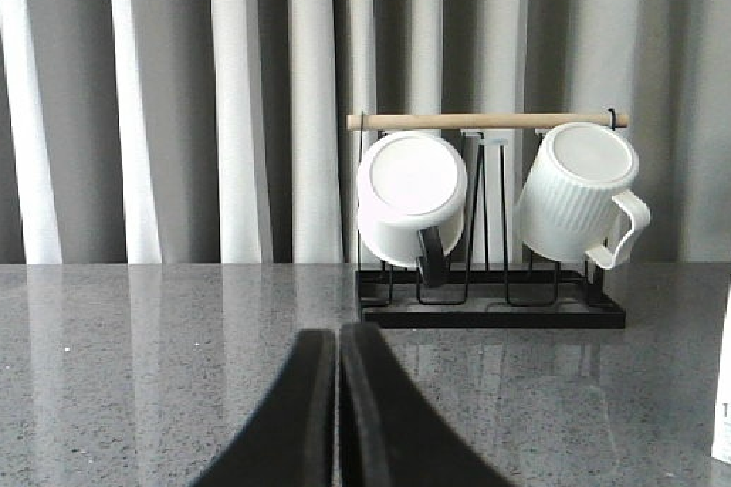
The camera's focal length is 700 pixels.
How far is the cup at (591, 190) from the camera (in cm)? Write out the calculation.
Physical span ~ 11.4 cm
Opposite edges: (562, 260), (615, 134)
Span in pixels = sqrt((615 - 562)**2 + (260 - 134)**2) = 137 px
Distance from the camera = focal length * physical span / span in pixels = 700 * 11.4 / 137 = 58.2 cm
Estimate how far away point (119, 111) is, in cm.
80.2
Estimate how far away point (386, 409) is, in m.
0.085
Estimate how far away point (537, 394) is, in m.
0.473
